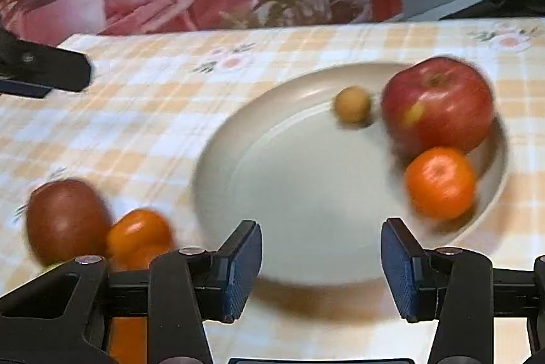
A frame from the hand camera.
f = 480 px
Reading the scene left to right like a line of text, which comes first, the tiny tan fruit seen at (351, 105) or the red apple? the tiny tan fruit
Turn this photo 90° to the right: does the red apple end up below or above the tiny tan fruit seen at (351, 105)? below
